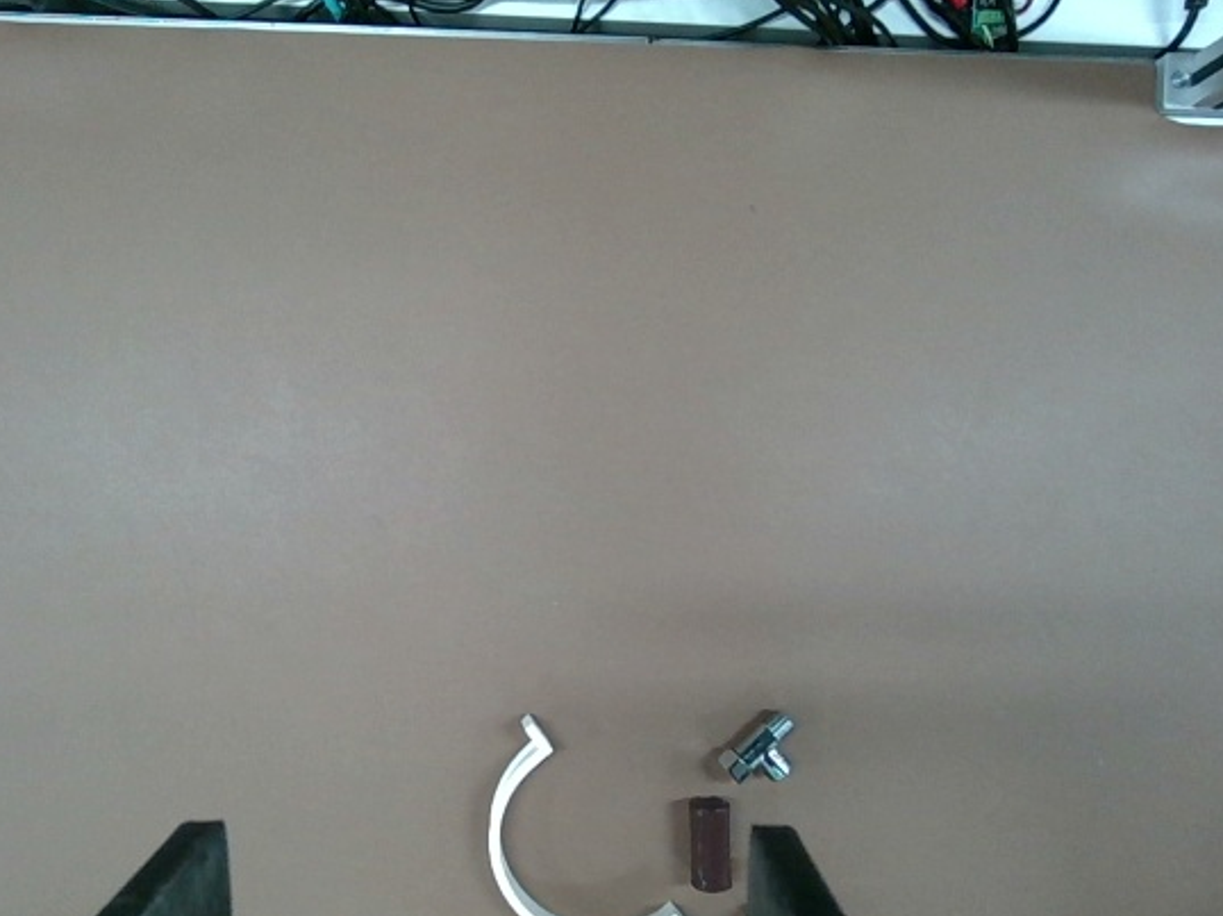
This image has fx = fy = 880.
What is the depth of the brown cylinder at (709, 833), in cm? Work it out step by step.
Actual size ≈ 6.6 cm
Edges: (708, 798), (712, 891)
Size in pixels = √((712 − 708)² + (891 − 798)²) = 93 px
Distance = focal length × actual size / size in pixels = 880 × 6.6 / 93 = 62.5 cm
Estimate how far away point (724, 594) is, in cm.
64.3
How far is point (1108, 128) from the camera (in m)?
0.65
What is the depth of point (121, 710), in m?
0.63
